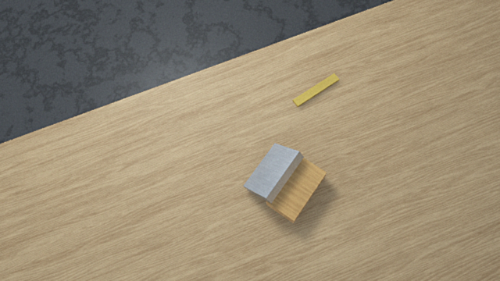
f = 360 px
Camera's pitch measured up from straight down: 21°
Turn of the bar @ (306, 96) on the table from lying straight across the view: 33°
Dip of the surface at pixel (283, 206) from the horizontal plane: 1°
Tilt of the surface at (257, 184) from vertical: 53°
